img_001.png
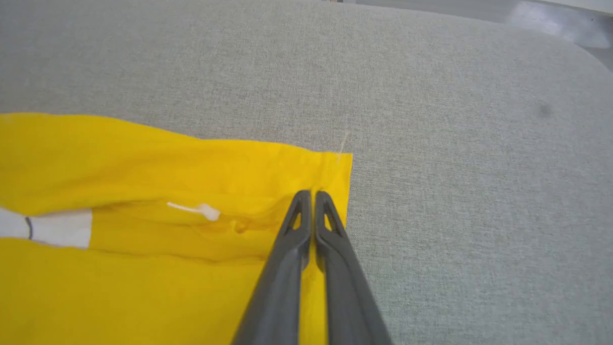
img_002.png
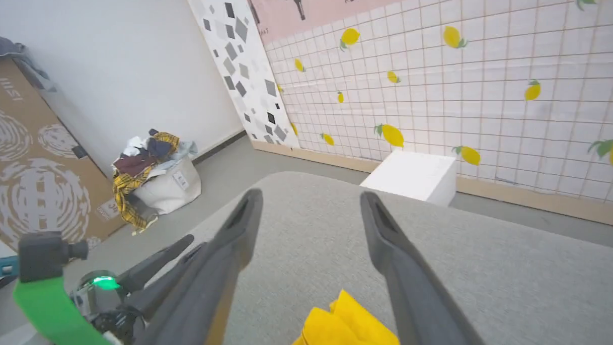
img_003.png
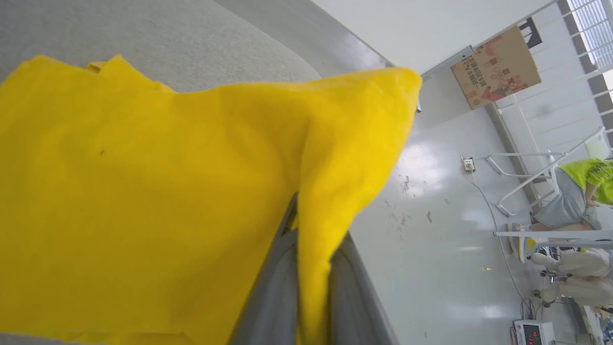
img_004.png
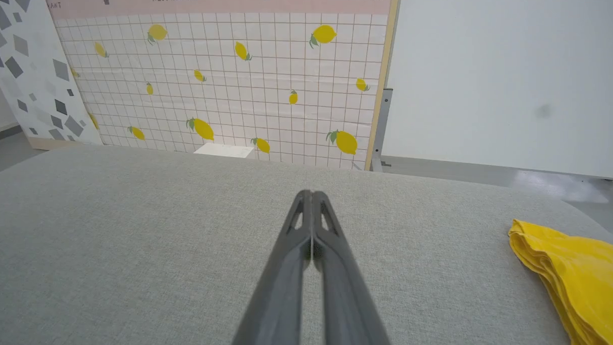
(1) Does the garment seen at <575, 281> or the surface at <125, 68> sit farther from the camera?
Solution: the surface at <125, 68>
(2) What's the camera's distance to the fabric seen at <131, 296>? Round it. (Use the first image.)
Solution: ~5 inches
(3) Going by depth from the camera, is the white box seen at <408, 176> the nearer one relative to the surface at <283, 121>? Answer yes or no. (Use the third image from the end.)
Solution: yes
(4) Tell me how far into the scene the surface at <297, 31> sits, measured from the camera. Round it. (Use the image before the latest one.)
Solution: ~39 inches
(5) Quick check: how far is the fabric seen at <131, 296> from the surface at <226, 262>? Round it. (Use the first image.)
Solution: ~2 inches
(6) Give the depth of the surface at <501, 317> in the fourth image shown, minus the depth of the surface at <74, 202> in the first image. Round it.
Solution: 3 inches
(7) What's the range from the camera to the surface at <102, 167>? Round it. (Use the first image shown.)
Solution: ~5 inches
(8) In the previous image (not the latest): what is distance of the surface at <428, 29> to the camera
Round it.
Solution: ~41 inches
